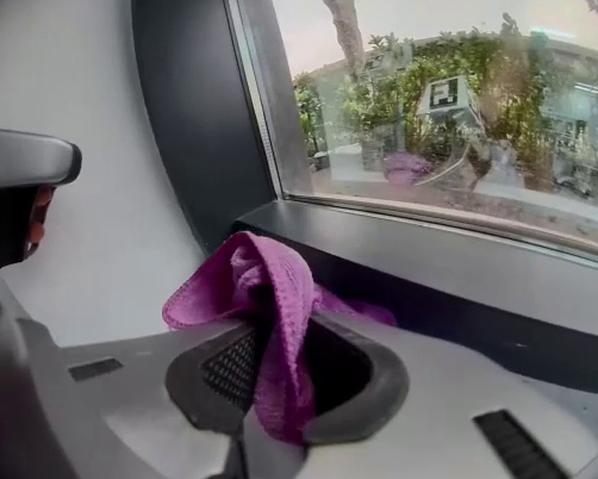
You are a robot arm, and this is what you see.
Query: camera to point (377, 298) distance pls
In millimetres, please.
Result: 114 millimetres
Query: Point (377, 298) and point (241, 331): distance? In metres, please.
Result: 0.086 metres
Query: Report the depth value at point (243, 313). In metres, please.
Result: 0.093 metres
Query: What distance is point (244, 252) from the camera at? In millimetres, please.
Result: 104 millimetres
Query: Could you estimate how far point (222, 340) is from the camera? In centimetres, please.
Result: 6.9 centimetres
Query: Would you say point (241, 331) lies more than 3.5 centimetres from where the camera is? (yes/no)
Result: yes
